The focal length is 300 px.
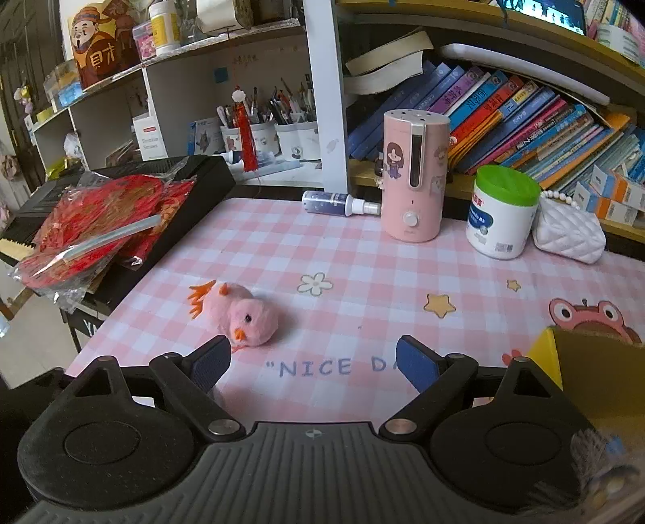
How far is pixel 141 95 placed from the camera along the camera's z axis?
2.539 ft

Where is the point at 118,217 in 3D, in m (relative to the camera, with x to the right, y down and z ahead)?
(-0.317, -0.083, 0.420)

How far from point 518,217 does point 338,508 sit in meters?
0.37

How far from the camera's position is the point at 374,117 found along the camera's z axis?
0.46 metres

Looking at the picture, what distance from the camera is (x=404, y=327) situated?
286mm

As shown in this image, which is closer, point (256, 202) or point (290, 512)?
point (290, 512)

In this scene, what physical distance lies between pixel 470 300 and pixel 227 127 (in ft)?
2.04

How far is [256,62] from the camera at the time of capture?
2.054ft

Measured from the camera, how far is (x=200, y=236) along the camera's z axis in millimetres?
452

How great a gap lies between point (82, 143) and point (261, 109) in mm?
600

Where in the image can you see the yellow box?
[581, 363]

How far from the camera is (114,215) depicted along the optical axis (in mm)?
434

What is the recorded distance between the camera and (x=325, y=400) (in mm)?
237

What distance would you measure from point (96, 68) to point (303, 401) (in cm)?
81.8

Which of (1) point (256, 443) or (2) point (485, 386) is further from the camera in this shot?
(2) point (485, 386)

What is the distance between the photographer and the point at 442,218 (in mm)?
425

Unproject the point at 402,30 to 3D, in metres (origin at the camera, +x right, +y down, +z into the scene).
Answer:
(0.145, -0.375, 0.352)

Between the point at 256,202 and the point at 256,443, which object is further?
the point at 256,202
